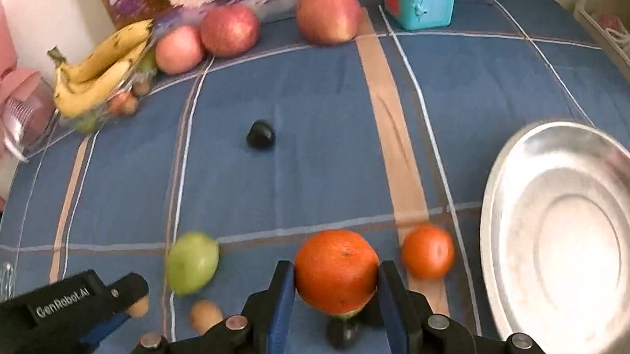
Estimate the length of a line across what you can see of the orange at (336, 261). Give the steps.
Real size ≈ 3.9 cm
Edge pixels: (336, 230), (336, 315)
Apparent size = 315 - 230 = 85 px
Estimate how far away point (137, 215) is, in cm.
24.8
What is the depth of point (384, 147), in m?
0.236
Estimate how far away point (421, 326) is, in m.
0.077
